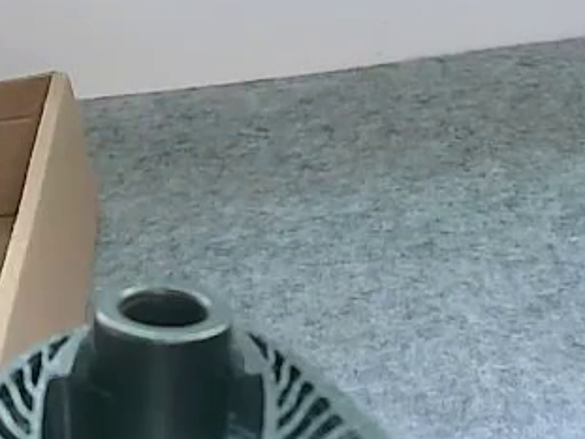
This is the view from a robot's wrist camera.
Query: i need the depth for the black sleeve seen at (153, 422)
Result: approximately 0.120 m
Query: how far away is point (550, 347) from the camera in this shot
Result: approximately 0.293 m
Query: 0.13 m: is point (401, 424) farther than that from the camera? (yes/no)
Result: yes
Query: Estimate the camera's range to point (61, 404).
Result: approximately 0.120 m
